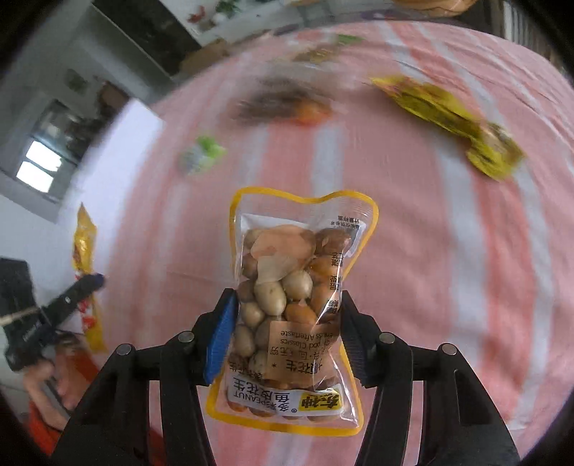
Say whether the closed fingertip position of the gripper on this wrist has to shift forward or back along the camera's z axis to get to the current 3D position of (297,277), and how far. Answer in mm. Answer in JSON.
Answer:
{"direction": "back", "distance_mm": 32}

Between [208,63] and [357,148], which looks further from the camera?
[208,63]

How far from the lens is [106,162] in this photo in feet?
0.936

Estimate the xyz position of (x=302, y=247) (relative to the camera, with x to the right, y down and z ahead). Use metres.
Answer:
(0.009, 0.005, 0.109)

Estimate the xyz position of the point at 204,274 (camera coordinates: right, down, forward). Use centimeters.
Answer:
(-7.3, 3.5, 19.1)

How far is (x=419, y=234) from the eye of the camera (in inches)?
4.76

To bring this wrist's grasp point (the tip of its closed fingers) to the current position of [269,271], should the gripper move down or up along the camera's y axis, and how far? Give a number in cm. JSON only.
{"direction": "up", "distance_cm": 2.0}

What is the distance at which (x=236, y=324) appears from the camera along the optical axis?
0.096m

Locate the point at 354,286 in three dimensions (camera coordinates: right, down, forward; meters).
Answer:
(0.043, 0.031, 0.128)

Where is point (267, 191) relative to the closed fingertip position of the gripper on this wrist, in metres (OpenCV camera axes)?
(-0.012, -0.065, 0.010)

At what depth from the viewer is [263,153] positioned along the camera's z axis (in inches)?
8.13

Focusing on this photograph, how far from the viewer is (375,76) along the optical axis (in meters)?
0.182

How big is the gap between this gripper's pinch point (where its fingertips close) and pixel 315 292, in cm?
3.9

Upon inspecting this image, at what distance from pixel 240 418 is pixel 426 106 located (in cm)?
25.8

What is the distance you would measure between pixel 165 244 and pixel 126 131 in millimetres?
287

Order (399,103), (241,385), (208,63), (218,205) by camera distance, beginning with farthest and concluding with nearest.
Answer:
1. (208,63)
2. (218,205)
3. (399,103)
4. (241,385)

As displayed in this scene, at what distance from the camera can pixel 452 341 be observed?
0.293 feet

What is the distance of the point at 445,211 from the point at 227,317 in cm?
14.2

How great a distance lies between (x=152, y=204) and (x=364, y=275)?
0.295m

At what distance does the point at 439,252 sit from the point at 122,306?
361mm

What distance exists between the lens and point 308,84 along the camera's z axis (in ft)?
0.590

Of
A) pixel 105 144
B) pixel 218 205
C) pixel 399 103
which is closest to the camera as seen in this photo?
pixel 399 103

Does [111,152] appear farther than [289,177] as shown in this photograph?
Yes

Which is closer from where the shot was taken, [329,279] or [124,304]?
[329,279]

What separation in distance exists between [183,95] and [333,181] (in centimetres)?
48.0

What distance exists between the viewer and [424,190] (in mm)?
128

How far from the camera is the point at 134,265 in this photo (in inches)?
9.96
